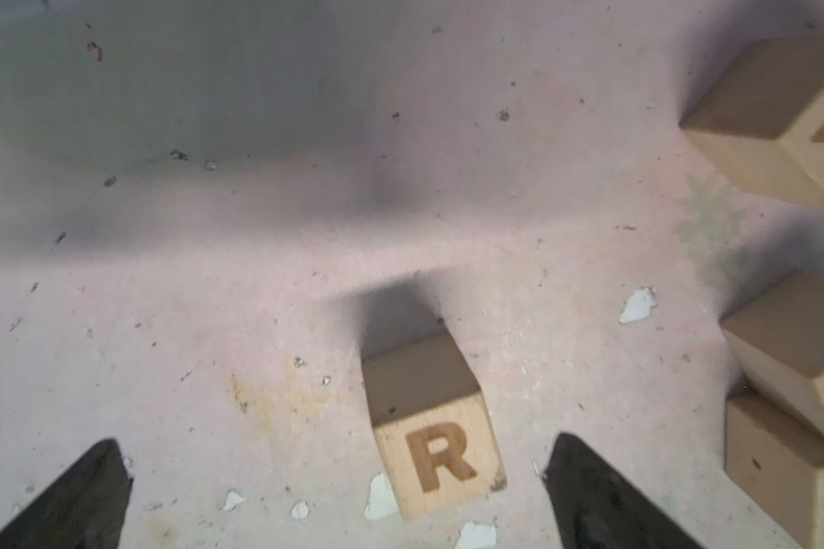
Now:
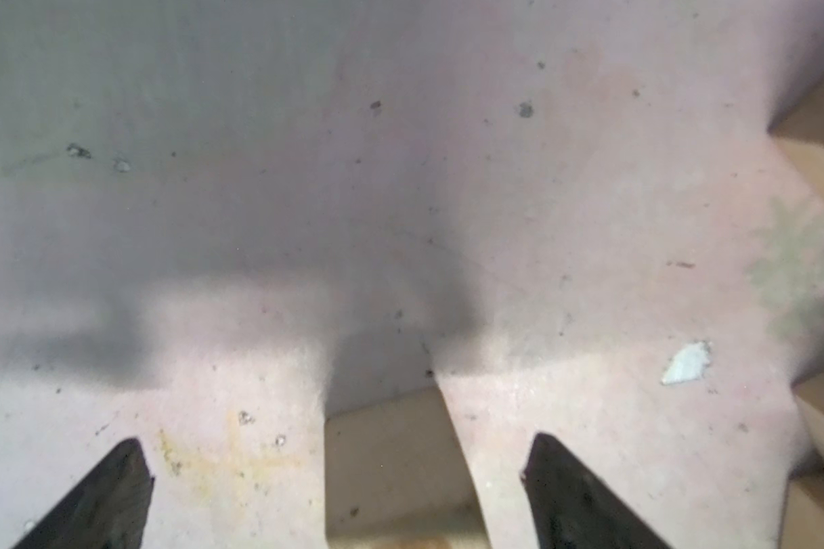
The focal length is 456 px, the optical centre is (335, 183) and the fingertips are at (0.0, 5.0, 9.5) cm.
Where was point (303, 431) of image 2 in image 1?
[344, 371]
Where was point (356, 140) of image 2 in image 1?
[382, 141]
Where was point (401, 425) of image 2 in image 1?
[422, 357]
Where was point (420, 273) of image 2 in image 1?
[432, 241]
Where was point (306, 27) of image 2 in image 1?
[345, 61]
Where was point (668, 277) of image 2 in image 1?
[617, 237]
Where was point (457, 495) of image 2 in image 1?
[468, 393]
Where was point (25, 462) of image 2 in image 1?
[124, 406]
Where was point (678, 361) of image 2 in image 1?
[631, 304]
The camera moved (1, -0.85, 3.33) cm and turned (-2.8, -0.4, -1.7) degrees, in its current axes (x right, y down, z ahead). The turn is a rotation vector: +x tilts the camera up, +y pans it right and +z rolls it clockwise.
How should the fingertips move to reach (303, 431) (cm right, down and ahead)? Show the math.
In image 1: (344, 371)
Lens distortion: small
Without the rotation = (344, 371) rotated by (2.8, 0.4, 1.7) degrees = (342, 346)
Disparity in y = 346 - 431 = -85 px
Pixels from centre = 346 - 183 = 163 px
Depth = (focal length * move down - pixels from centre * move ahead) / disparity = (456 * (-0.85) - 163 * 3.33) / (-85) = (-387.6 - 542.79) / (-85) = -930.39 / (-85) = 10.9 cm
Right of the camera ~ -0.8 cm
Down from the camera ~ 5.5 cm
Offset = (right, down, depth) - fingertips = (-0.8, 5.5, 10.9) - (0.0, 5.0, 9.5) = (-0.8, 0.5, 1.4) cm
Between the fingers? maybe
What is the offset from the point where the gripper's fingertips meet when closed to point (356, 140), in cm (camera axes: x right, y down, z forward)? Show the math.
In image 1: (382, 141)
Lens distortion: small
Without the rotation = (382, 141) rotated by (2.8, 0.4, 1.7) degrees = (387, 120)
Disparity in x = 387 - 356 = 31 px
Pixels from centre = 387 - 335 = 52 px
Depth = (focal length * move right - pixels from centre * move ahead) / disparity = (456 * 1 - 52 * 3.33) / 31 = (456 - 173.16) / 31 = 282.84 / 31 = 9.1 cm
Right of the camera = (x - centre x) * depth / focal length = (356 - 335) * 9.1 / 456 = 0.4 cm
Down from the camera = (y - centre y) * depth / focal length = (140 - 183) * 9.1 / 456 = -0.9 cm
Offset = (right, down, depth) - fingertips = (0.4, -0.9, 9.1) - (0.0, 5.0, 9.5) = (0.4, -5.9, -0.4) cm
Between the fingers? no
